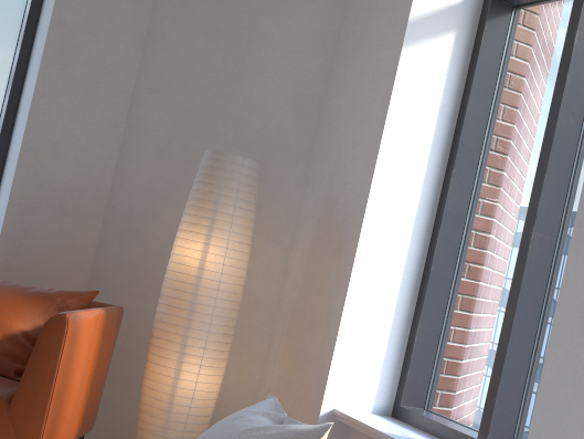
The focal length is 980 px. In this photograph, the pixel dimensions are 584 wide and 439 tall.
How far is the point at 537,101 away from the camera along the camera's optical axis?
3.93 meters

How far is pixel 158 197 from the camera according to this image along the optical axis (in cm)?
489

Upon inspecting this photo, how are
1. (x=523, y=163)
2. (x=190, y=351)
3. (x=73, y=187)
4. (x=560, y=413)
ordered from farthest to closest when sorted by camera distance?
1. (x=73, y=187)
2. (x=190, y=351)
3. (x=523, y=163)
4. (x=560, y=413)

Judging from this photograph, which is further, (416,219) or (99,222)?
(99,222)

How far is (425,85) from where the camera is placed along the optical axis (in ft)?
13.5

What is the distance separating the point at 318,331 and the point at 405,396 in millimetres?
464

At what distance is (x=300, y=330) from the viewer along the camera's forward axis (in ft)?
14.2

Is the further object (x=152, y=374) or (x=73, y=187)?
(x=73, y=187)

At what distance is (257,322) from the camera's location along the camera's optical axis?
4.64 m

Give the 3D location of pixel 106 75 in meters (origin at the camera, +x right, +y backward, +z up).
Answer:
(-0.90, -4.94, 0.70)

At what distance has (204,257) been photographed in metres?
4.20

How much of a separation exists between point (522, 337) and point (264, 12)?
2.14 meters

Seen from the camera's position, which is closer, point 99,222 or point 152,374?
point 152,374

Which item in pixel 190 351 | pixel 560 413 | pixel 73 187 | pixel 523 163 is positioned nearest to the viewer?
pixel 560 413

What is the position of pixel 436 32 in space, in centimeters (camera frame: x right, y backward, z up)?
(61, -414, 79)

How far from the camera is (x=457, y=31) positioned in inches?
164

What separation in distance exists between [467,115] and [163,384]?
1719mm

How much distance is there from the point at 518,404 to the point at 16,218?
2565mm

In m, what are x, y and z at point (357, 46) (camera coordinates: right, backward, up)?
(0.30, -4.46, 0.78)

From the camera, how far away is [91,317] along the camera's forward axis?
389 centimetres

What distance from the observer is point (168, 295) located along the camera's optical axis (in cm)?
424

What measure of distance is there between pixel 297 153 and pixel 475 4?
108 centimetres

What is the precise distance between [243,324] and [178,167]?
2.75 feet
